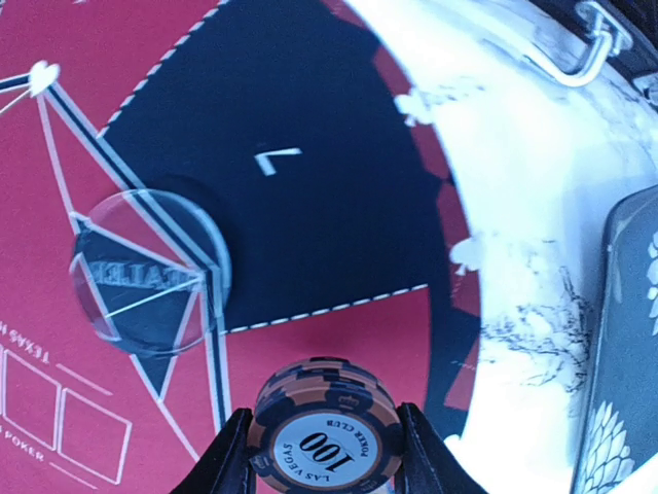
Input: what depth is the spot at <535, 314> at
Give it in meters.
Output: 0.140m
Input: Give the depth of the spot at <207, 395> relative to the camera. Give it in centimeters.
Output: 12.7cm
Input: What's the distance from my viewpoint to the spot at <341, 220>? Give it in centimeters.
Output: 12.4cm
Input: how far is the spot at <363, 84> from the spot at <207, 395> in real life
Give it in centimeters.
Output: 13.2cm
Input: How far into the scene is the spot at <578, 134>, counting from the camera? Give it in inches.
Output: 5.3in
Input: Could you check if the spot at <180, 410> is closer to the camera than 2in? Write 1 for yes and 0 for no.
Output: 0
